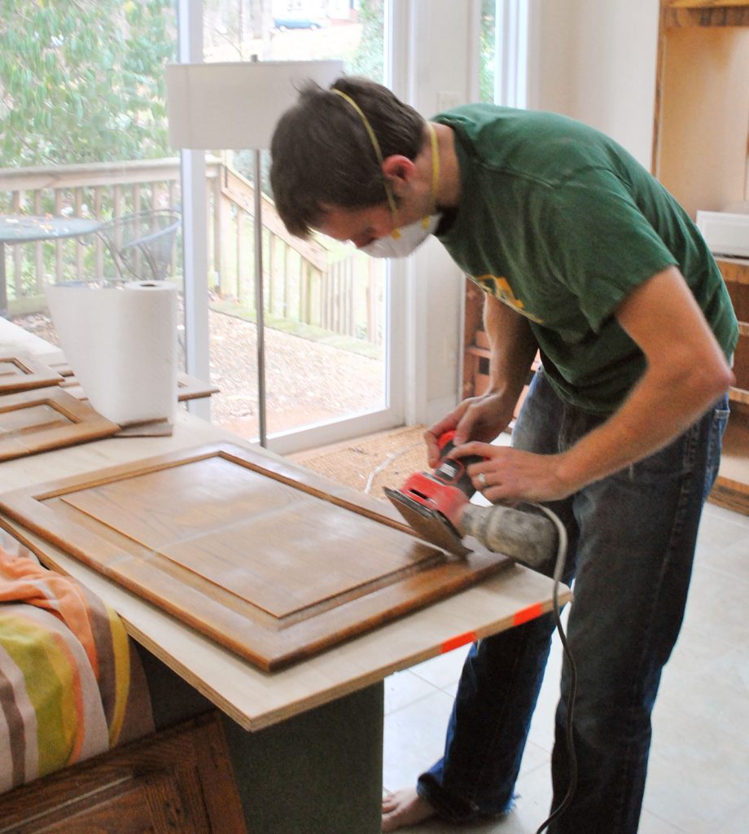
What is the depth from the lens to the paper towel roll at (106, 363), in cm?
173.0
